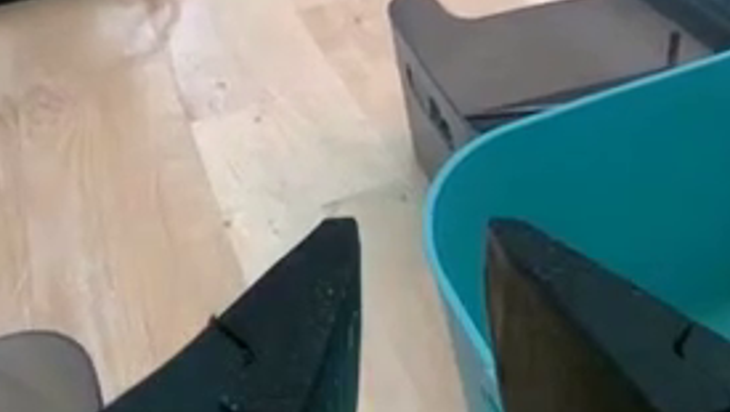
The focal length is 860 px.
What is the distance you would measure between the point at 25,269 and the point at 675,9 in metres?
0.360

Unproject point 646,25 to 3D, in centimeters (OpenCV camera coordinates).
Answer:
(15.3, -9.9, 46.2)

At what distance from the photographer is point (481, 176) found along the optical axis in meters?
0.258

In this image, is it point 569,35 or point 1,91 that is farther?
point 1,91

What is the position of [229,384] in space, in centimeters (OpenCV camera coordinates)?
(-1.0, 1.3, 6.5)

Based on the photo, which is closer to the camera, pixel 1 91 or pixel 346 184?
pixel 346 184

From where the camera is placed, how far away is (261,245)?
0.404m

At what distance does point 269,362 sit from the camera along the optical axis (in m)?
0.069

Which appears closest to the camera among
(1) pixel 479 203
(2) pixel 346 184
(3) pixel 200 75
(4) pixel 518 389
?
(4) pixel 518 389

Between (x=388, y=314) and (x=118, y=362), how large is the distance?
0.114 metres

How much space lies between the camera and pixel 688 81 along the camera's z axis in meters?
0.280

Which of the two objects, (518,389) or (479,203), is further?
(479,203)

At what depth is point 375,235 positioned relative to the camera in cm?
40.5

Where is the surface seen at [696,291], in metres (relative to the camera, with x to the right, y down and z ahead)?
(0.126, 0.031, 0.336)

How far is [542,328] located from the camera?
8.5cm

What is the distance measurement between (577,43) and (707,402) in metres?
0.409

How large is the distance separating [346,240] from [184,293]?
29.9cm

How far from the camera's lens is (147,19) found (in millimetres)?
573

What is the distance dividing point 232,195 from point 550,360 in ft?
1.181

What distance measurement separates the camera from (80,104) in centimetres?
50.1

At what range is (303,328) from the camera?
2.94 inches

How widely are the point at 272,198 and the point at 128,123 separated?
0.113 metres

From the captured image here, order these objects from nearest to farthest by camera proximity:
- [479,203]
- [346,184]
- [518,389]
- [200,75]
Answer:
[518,389] < [479,203] < [346,184] < [200,75]
